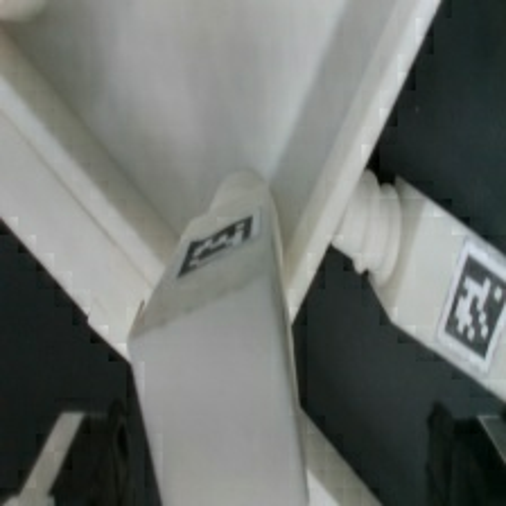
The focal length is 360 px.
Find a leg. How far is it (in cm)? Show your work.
Pixel: (215, 339)
Opposite edges: (129, 355), (289, 337)
Apparent size = sqrt((289 - 129)^2 + (355 - 337)^2) = 161 px
Real size ≈ 3.3 cm
Depth = focal length * real size / apparent size = 360 * 3.3 / 161 = 7.4 cm
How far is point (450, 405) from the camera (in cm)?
18.8
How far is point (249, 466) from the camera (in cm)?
7.7
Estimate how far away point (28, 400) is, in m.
0.182
